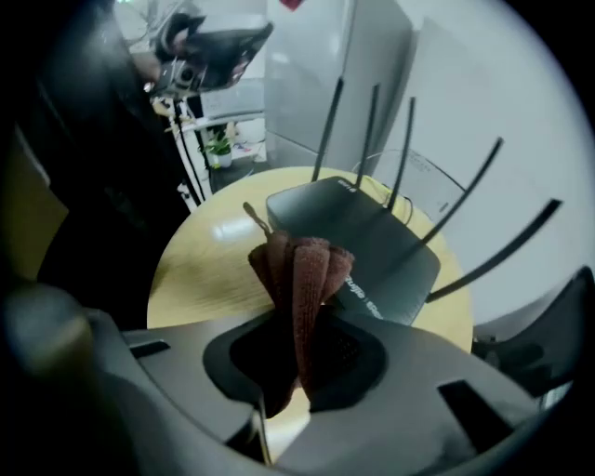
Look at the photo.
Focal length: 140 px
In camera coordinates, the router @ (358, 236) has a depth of 7.0 in.
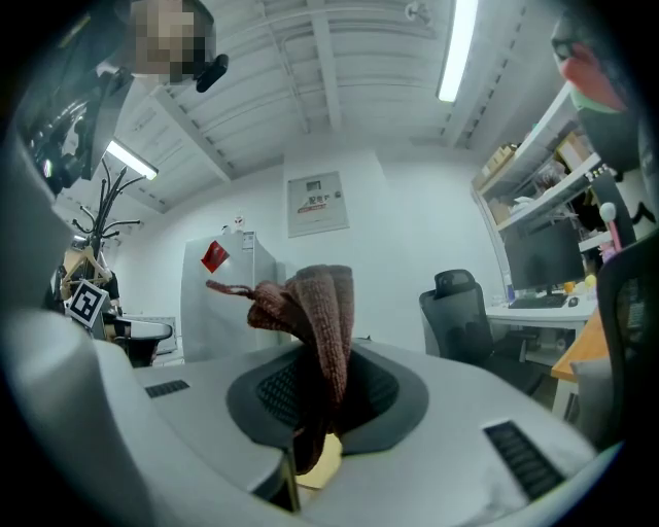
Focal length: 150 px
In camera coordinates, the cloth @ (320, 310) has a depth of 3.3 in.
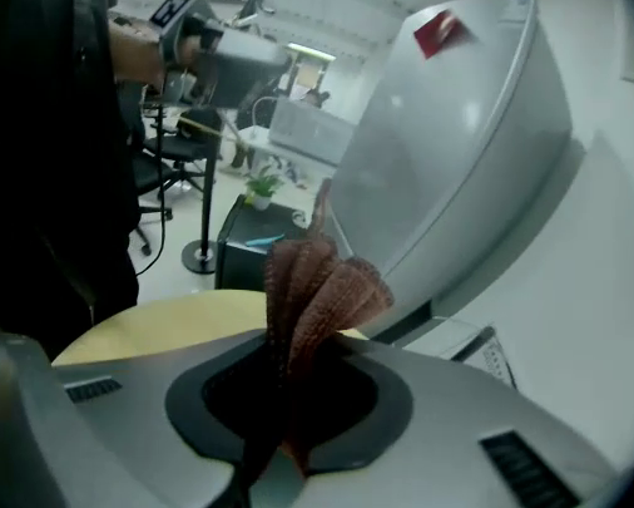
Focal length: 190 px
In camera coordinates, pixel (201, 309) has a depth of 9.8 in.
